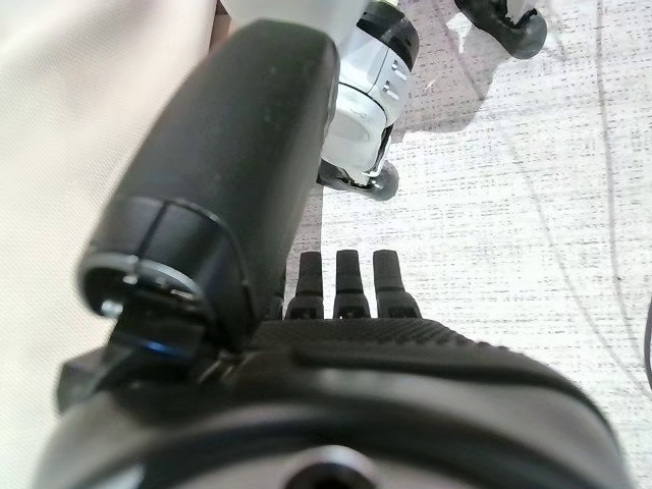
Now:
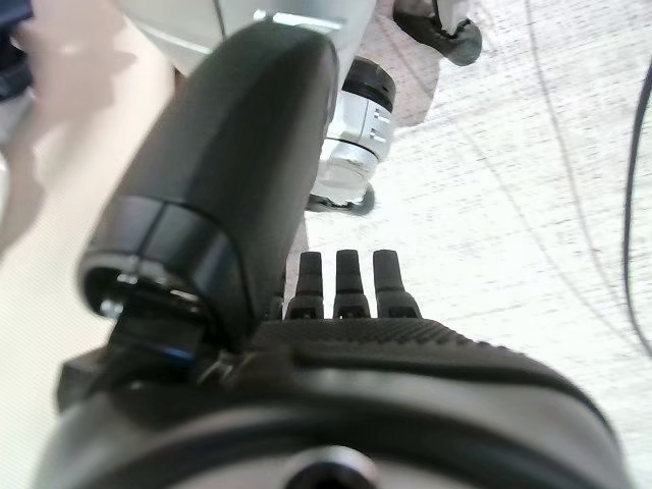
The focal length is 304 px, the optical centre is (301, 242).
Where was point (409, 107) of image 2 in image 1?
[452, 95]
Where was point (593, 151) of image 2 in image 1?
[637, 175]
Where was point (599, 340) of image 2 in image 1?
[600, 370]
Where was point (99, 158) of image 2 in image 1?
[124, 86]
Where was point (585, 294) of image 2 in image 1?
[596, 321]
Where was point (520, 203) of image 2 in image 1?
[548, 215]
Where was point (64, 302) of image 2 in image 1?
[67, 223]
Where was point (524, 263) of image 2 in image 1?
[539, 278]
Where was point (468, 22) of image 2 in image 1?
[535, 13]
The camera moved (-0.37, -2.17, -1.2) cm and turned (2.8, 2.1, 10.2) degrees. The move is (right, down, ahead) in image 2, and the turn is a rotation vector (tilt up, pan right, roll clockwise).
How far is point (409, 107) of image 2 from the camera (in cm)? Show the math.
In image 1: (452, 95)
Lens distortion: small
Corrected for the turn = (452, 95) rotated by (-2.8, -2.1, -10.2) degrees = (409, 93)
Parallax in y = 93 − 107 = -14 px
Pixels from centre = 93 − 242 = -149 px
Depth = (focal length × move down − pixels from centre × move ahead) / parallax = (304 × (-2.17) − (-149) × (-1.2)) / (-14) = (-659.68 − 178.8) / (-14) = -838.48 / (-14) = 59.9 cm
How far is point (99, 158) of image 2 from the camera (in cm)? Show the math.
In image 1: (124, 86)
Lens distortion: small
Corrected for the turn = (124, 86) rotated by (-2.8, -2.1, -10.2) degrees = (89, 135)
Parallax in y = 135 − 158 = -23 px
Pixels from centre = 135 − 242 = -107 px
Depth = (focal length × move down − pixels from centre × move ahead) / parallax = (304 × (-2.17) − (-107) × (-1.2)) / (-23) = (-659.68 − 128.4) / (-23) = -788.08 / (-23) = 34.3 cm
